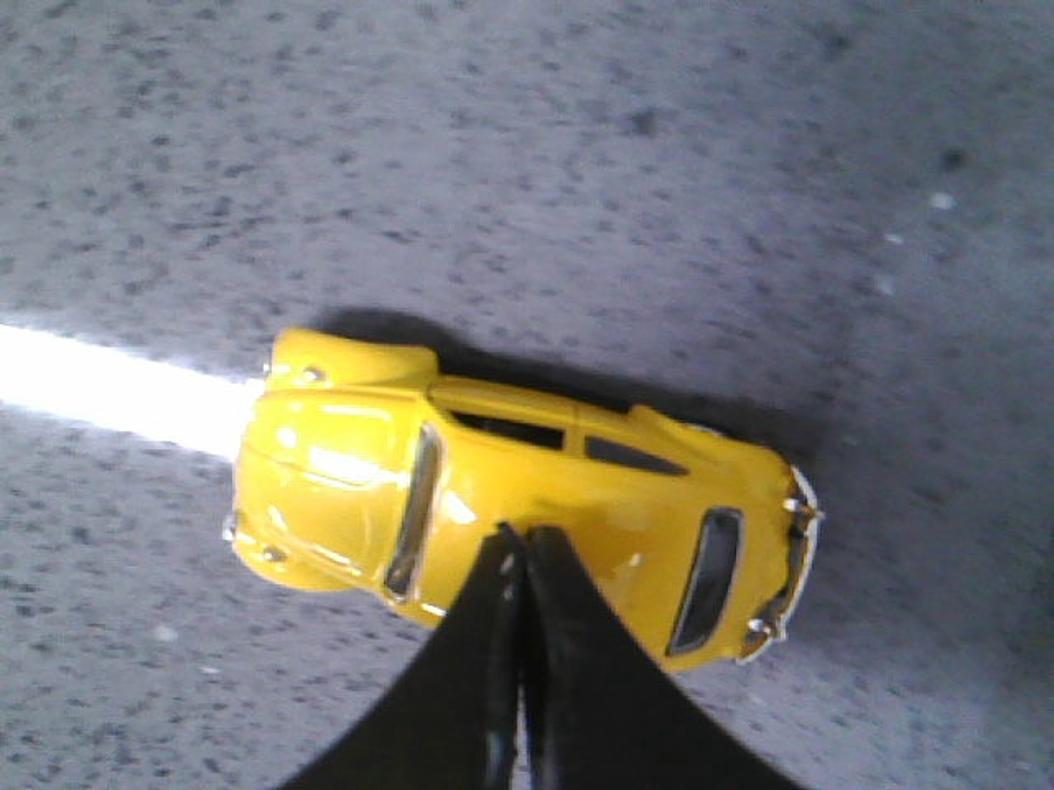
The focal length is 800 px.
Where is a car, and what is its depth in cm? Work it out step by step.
Position in the image: (379, 464)
Edge pixels: (243, 437), (803, 586)
Size in the image = sqrt((803 - 243)^2 + (586 - 437)^2) = 579 px
Physical size ≈ 10.0 cm
Depth = focal length * physical size / size in the image = 800 * 10.0 / 579 = 13.8 cm
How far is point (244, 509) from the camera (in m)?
0.134
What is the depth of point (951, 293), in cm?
15.1
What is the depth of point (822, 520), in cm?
15.7
